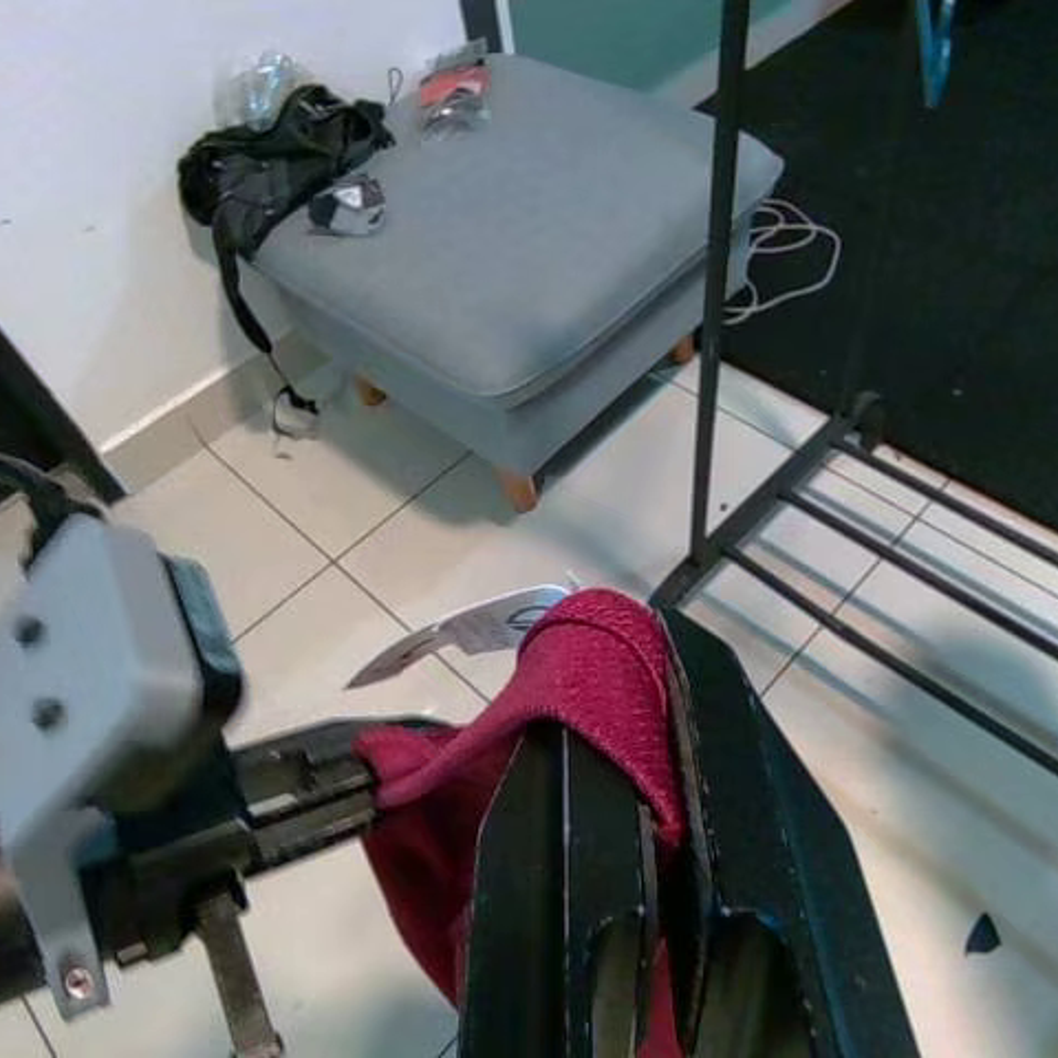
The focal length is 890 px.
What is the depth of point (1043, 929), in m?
0.89
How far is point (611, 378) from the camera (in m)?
1.13
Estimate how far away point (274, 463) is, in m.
1.37
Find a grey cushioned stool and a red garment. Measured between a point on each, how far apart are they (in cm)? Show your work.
Grey cushioned stool: at (530, 274), depth ≈ 100.3 cm
Red garment: at (594, 662), depth ≈ 8.4 cm
Offset across the image ≈ 29.1 cm
Depth offset = 100.3 - 8.4 = 91.9 cm
Distance = √(offset across the image² + depth offset²) = √(29.1² + 91.9²) = 96.4 cm
